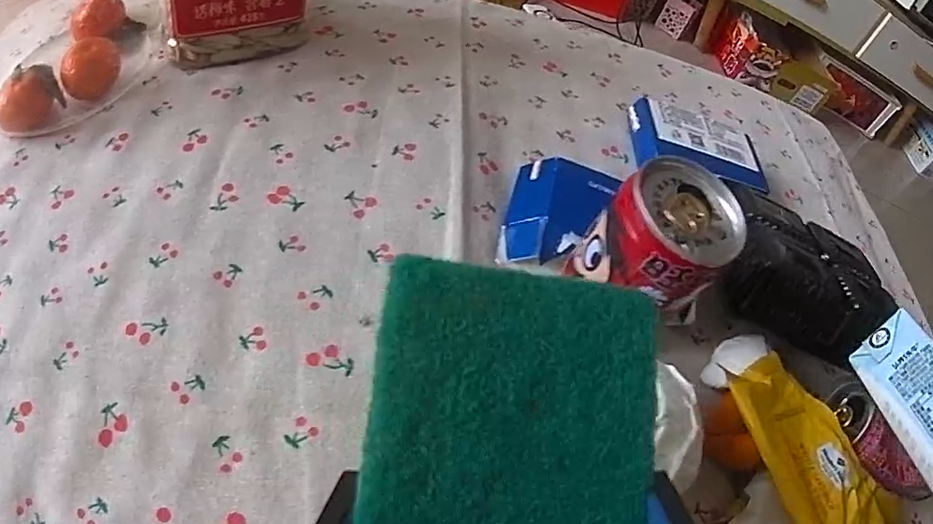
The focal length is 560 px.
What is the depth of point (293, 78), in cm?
27.9
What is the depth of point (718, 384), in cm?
25.5
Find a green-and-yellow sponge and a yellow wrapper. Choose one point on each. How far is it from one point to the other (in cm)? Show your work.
Green-and-yellow sponge: pixel (508, 473), depth ~ 10.0 cm
Yellow wrapper: pixel (816, 482), depth ~ 21.2 cm
Offset in the image plane ~ 14.3 cm
Depth offset = 21.2 - 10.0 = 11.2 cm
Total distance = sqrt(offset in the image plane**2 + depth offset**2) = sqrt(14.3**2 + 11.2**2) = 18.2 cm
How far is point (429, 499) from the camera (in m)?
0.096
